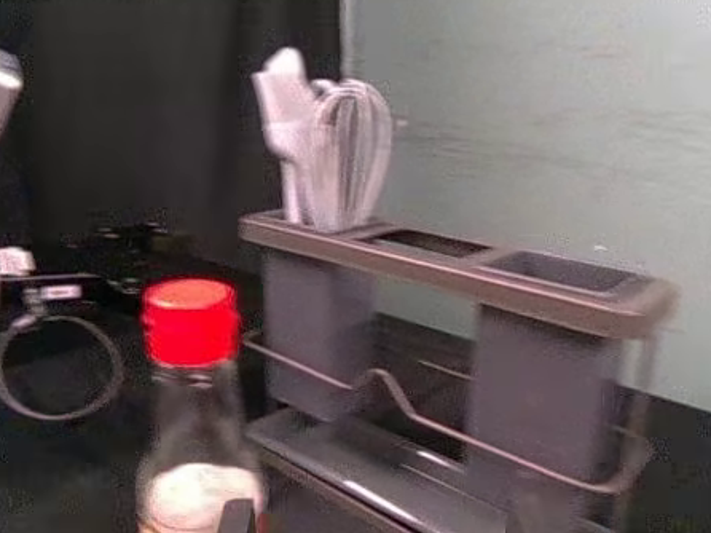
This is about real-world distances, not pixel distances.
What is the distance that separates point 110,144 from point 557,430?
2.492 ft

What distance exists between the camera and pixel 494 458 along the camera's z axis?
1.004ft

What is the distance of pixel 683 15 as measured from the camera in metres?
0.71

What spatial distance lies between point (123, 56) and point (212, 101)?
138 mm

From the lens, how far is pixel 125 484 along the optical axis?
379mm

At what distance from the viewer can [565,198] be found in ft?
2.78

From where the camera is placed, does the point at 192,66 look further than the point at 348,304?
Yes

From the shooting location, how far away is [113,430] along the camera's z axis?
0.43m

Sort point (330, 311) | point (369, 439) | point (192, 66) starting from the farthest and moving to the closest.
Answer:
1. point (192, 66)
2. point (369, 439)
3. point (330, 311)

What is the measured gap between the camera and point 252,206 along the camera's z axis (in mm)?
1007

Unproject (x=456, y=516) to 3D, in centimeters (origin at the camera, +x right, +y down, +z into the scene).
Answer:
(5.6, 14.0, 34.7)

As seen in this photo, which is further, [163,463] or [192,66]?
[192,66]

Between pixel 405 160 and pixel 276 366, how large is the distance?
65.4 cm

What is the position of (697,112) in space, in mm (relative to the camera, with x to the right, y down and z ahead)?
(388, -175, 724)

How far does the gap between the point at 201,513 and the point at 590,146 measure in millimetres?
732

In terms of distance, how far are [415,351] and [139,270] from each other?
267mm

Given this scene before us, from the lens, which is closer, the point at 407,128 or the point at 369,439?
the point at 369,439

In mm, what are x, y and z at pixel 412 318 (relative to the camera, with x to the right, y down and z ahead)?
(95, 88, 1061)

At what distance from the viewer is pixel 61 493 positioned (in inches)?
14.60

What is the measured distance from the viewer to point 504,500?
307 mm

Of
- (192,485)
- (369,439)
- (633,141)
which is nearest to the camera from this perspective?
(192,485)

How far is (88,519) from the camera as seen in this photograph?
35.2 centimetres

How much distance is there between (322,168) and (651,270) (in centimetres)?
58.0
